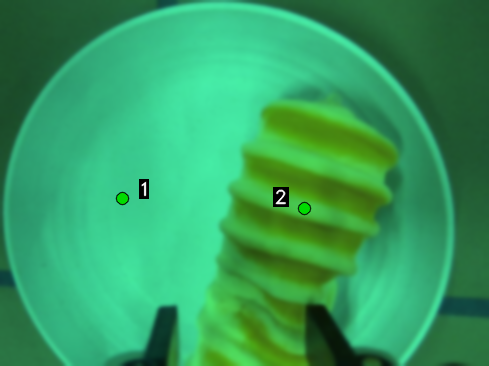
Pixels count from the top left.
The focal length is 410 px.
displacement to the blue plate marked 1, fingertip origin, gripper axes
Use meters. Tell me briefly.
Move 0.058 m to the left, 0.043 m up and 0.054 m forward.

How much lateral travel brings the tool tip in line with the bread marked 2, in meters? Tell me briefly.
Probably 0.023 m to the right.

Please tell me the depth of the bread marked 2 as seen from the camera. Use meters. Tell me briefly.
Estimated at 0.152 m.

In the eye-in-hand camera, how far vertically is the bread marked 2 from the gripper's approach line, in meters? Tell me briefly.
Go 0.048 m up.

